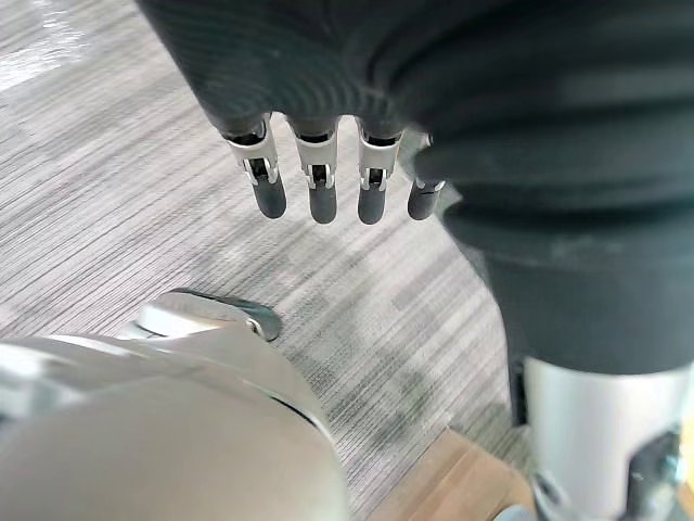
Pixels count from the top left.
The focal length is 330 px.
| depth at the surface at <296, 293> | 56.7 cm |
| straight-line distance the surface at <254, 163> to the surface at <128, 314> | 49.6 cm |
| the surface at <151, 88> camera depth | 55.2 cm |
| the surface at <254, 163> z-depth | 14.5 cm |
